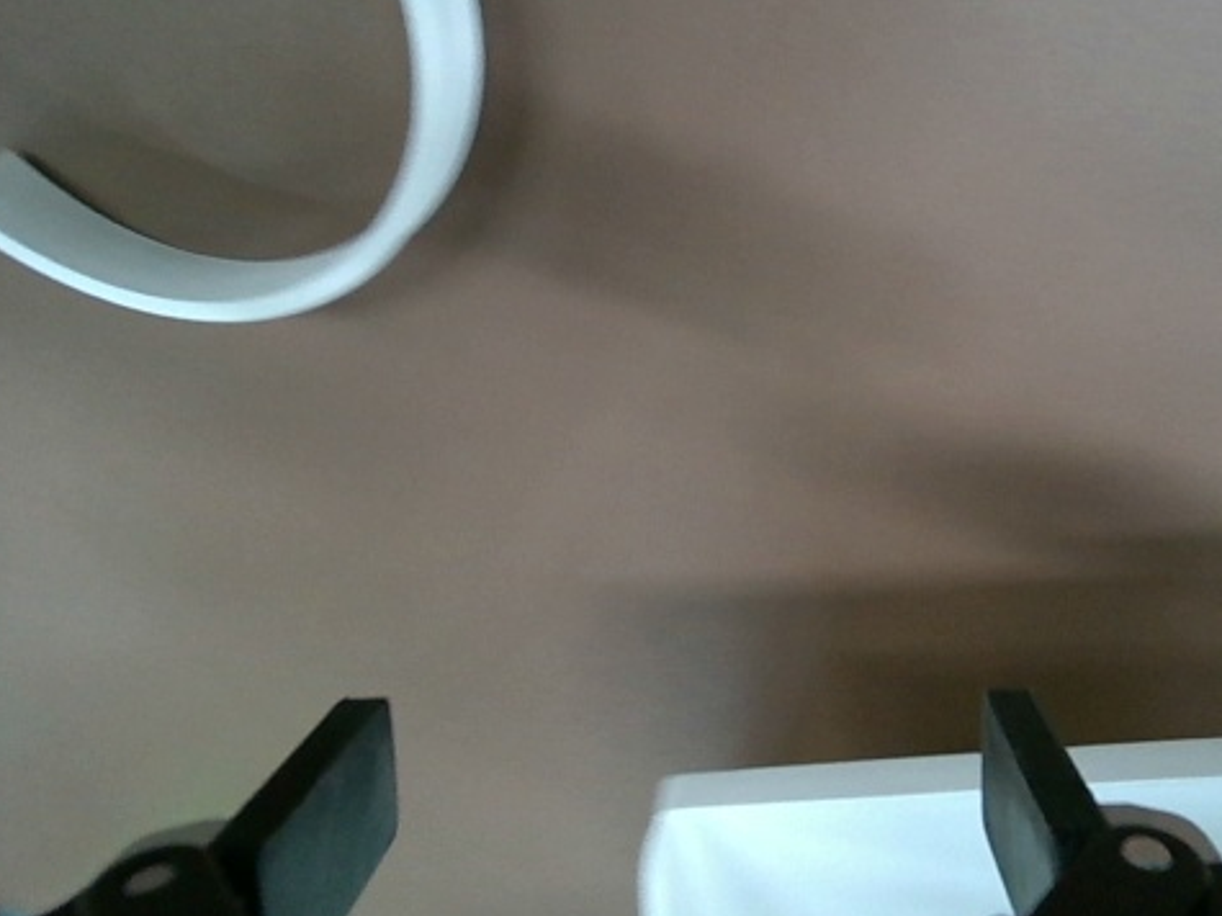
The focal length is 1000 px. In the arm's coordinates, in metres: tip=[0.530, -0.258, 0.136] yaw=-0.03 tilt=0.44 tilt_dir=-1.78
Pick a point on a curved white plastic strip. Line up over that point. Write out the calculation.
Curved white plastic strip: at (418, 45)
Spot straight below the gripper: (757, 309)
Gap right in the image ≈ -0.076 m
Gap up in the image ≈ 0.080 m
Image right, in the arm's axes = (cos(yaw), sin(yaw)) = (cos(-0.03), sin(-0.03)) = (1.000, -0.030)
Image up, in the arm's axes = (-sin(yaw), cos(yaw)) = (0.030, 1.000)
Move = gap right × image right + gap up × image up = -0.076 × (1.000, -0.030) + 0.080 × (0.030, 1.000) = (-0.074, 0.082) m
Target = tip + move = (0.530, -0.258) + (-0.074, 0.082) = (0.456, -0.176) m
Distance to move = √((-0.074)² + 0.082²) = 0.110 m
Lined up before moving (within 0.02 m)? 0.110 ≥ 0.02, so no
